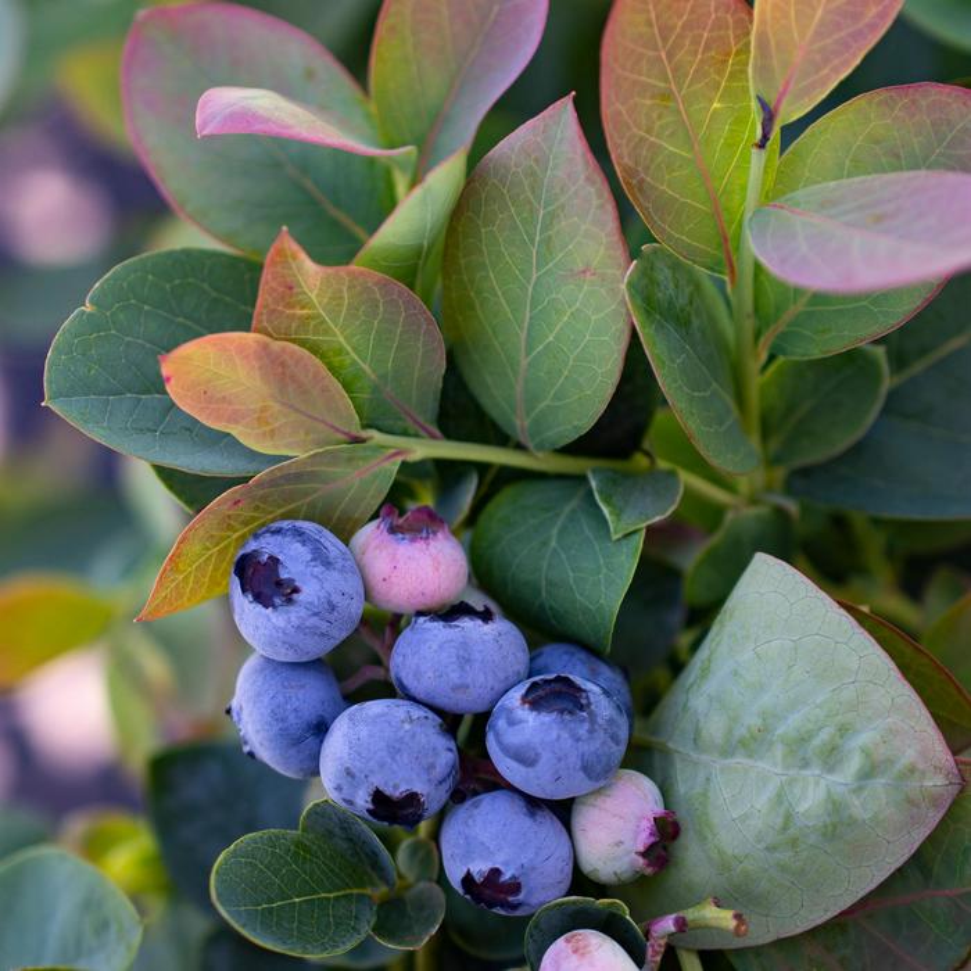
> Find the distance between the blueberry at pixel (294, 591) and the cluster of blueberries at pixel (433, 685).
18 millimeters
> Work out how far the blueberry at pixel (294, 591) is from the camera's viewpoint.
197 millimeters
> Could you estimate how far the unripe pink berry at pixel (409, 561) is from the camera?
204 millimeters
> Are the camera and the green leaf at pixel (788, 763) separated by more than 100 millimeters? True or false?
True
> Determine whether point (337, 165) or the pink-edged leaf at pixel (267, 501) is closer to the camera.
The pink-edged leaf at pixel (267, 501)
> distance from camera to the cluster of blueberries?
199 millimeters
